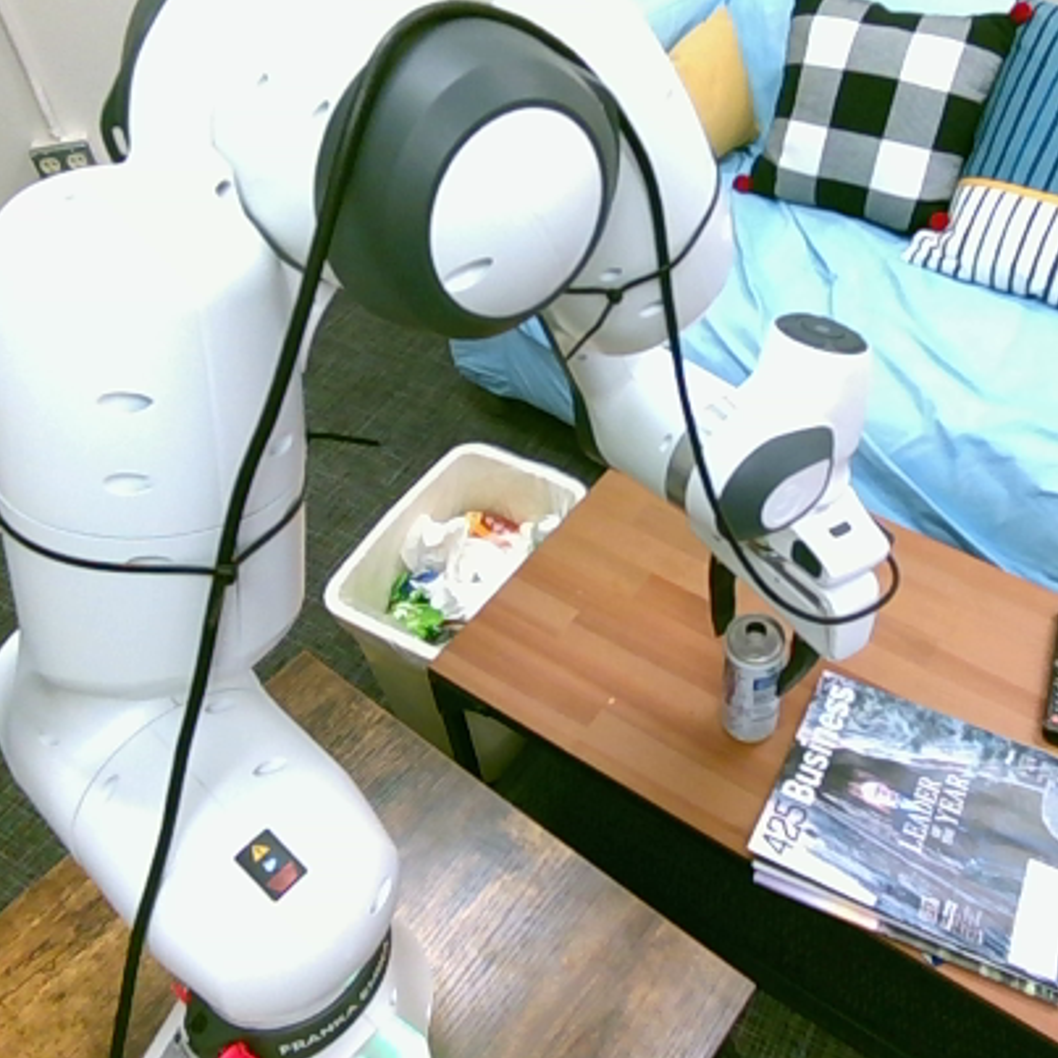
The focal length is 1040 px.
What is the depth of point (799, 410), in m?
0.701
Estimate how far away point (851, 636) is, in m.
0.805
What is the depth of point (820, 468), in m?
0.711
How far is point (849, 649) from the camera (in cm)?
81.2
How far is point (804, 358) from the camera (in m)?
0.706
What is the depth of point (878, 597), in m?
0.803
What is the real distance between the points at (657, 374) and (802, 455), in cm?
11.8
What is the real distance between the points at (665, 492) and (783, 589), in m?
0.179
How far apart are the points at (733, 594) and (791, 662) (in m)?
0.089
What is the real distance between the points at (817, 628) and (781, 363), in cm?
23.3
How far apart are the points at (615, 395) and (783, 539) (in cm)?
17.8
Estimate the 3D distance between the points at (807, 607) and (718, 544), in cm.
11.2
